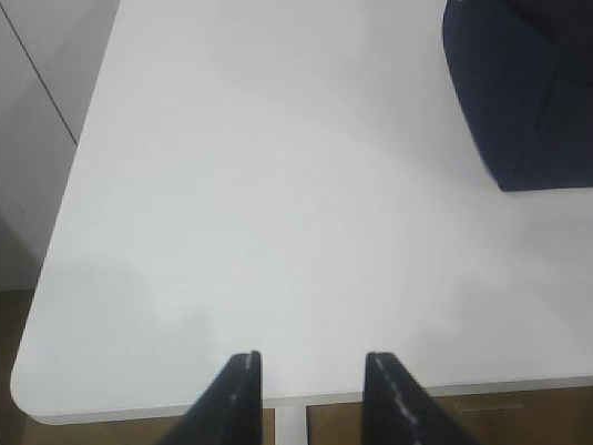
[request] Find the gripper displacement, left-right and up-down in the camera view, that aligns it with the bag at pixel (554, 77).
[reply] Right 149 mm, then up 50 mm.
[request] Forward distance along the approach axis, fingertips to the bag?
[reply] Around 248 mm.
